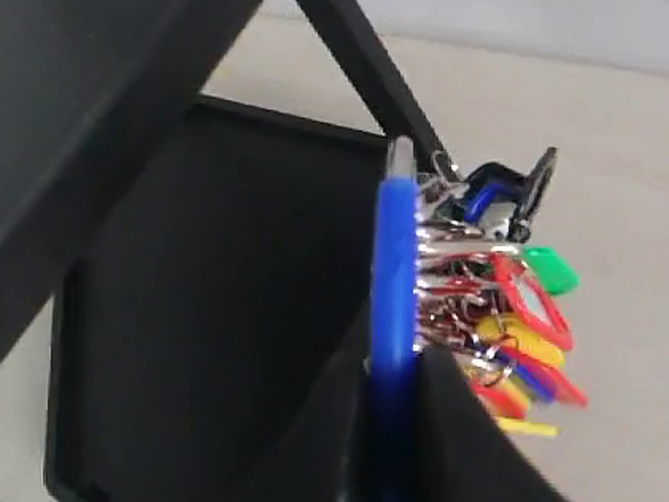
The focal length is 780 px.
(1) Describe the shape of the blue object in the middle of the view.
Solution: Long, thin and cylindrical
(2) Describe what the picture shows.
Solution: A blue pen-like object with a silvery tip is held up in front of a black tray-like surface, with a bunch of keys and colorful tags beside it on a pale surface.
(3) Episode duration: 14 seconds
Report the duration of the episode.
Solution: 14 seconds
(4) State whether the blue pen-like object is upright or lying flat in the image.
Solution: Upright
(5) the depth at the tags at <509, 320>? Reply in plain English.
Solution: The camera is 0.325 metres from the tags at <509, 320>.
(6) the spot at pixel <653, 409> or the spot at pixel <653, 129> nearer to camera
Reply in plain English.
Solution: The spot at pixel <653, 409> is nearer the lens.
(7) Is the spot at pixel <585, 224> further away from the camera than the spot at pixel <201, 269>?
Solution: no
(8) does the spot at pixel <251, 313> sit further than 0.2 metres away from the lens
Solution: yes
